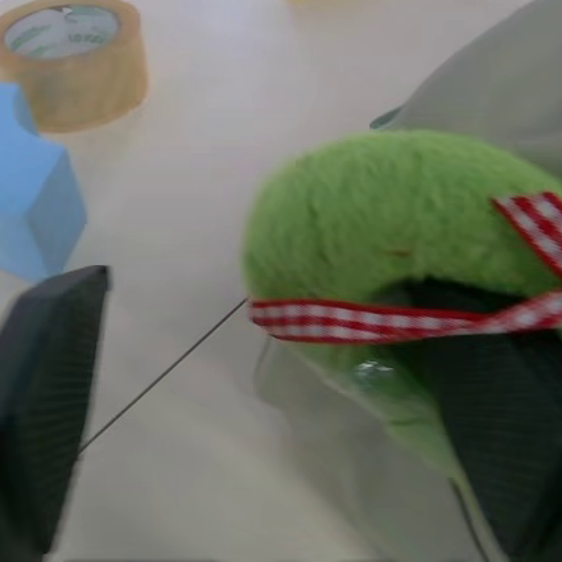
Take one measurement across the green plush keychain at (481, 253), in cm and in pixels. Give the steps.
Physical span ~ 5.1 cm
Edge pixels: (364, 402), (545, 173)
Span in the image = sqrt((545 - 364)**2 + (402 - 173)**2) = 292 px
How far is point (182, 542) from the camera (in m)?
0.177
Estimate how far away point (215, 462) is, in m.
0.196
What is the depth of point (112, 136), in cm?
33.5
